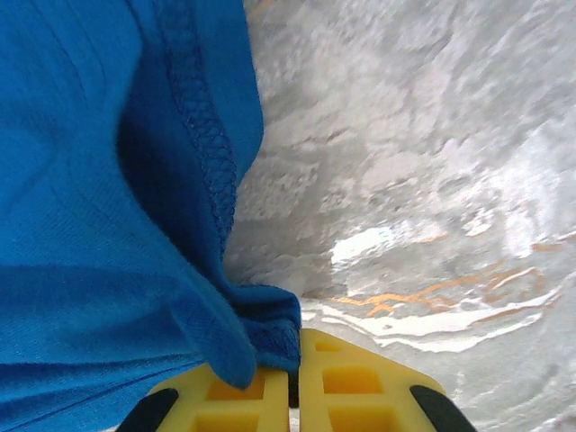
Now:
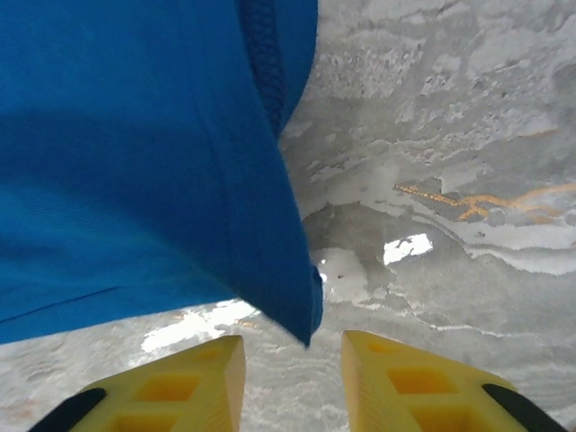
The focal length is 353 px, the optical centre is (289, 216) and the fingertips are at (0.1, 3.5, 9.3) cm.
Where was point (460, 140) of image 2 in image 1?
[361, 250]
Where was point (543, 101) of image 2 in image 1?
[432, 212]
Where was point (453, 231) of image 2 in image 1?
[362, 327]
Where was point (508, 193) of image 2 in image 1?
[408, 290]
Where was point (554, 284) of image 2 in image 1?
[456, 359]
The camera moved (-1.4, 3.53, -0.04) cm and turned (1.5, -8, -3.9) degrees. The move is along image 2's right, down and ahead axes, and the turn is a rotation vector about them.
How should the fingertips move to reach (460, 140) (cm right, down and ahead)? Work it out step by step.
In image 1: (361, 250)
Lens distortion: small
Without the rotation = (361, 250) rotated by (-1.5, 8, 3.9) degrees = (412, 268)
Shift in y = 268 - 140 = 128 px
Pixels from centre = 268 - 216 = 52 px
Depth = (focal length × move down - pixels from centre × move ahead) / shift = (353 × 3.53 - 52 × (-0.04)) / 128 = (1246.09 - (-2.08)) / 128 = 1248.17 / 128 = 9.8 cm
Right of the camera = (x - centre x) × depth / focal length = (460 - 289) × 9.8 / 353 = 4.7 cm
Down from the camera = (y - centre y) × depth / focal length = (140 - 216) × 9.8 / 353 = -2.1 cm
From the fingertips = (right, down, depth) - fingertips = (4.7, -2.1, 9.8) - (0.1, 3.5, 9.3) = (4.6, -5.6, 0.5) cm
Is that point where the fingertips would close? no
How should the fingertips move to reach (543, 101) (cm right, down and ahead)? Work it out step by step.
In image 1: (432, 212)
Lens distortion: small
Without the rotation = (432, 212) rotated by (-1.5, 8, 3.9) degrees = (493, 233)
Shift in y = 233 - 101 = 132 px
Pixels from centre = 233 - 216 = 17 px
Depth = (focal length × move down - pixels from centre × move ahead) / shift = (353 × 3.53 - 17 × (-0.04)) / 132 = (1246.09 - (-0.68)) / 132 = 1246.77 / 132 = 9.4 cm
Right of the camera = (x - centre x) × depth / focal length = (543 - 289) × 9.4 / 353 = 6.8 cm
Down from the camera = (y - centre y) × depth / focal length = (101 - 216) × 9.4 / 353 = -3.1 cm
From the fingertips = (right, down, depth) - fingertips = (6.8, -3.1, 9.4) - (0.1, 3.5, 9.3) = (6.7, -6.6, 0.1) cm
Is that point where the fingertips would close? no
